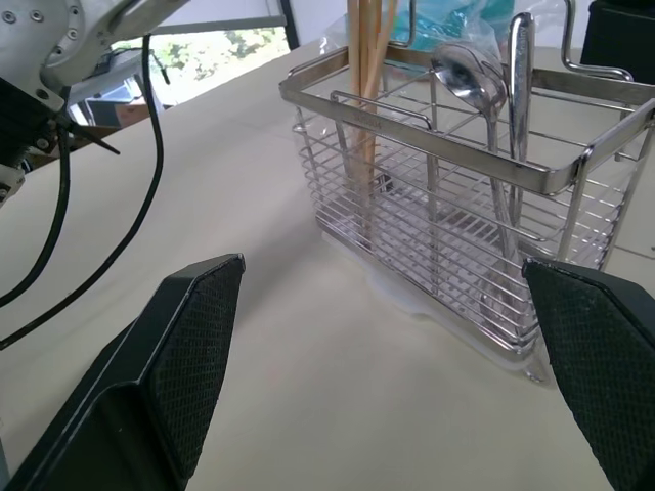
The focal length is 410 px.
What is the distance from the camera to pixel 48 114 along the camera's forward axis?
23.8 cm

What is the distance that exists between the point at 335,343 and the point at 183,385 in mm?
214

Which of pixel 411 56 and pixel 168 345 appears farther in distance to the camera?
pixel 411 56

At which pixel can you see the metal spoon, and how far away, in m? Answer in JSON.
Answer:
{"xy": [463, 68], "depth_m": 0.210}

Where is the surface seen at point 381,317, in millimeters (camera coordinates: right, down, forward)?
(41, 50, 281)

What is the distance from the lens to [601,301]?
71 millimetres

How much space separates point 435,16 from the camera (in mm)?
576

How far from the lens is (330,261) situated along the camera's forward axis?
33.6 centimetres

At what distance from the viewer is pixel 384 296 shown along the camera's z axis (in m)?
0.29

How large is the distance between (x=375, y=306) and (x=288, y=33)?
1087 mm

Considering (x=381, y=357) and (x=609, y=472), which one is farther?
(x=381, y=357)

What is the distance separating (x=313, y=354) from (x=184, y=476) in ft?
0.69

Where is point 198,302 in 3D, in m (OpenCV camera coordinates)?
(-0.022, 0.010, 0.072)

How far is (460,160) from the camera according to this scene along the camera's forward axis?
0.591ft

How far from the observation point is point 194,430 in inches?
2.71

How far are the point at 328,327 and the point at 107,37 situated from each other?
0.751ft

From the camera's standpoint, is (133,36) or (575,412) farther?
(133,36)

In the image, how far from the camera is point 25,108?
0.23 m
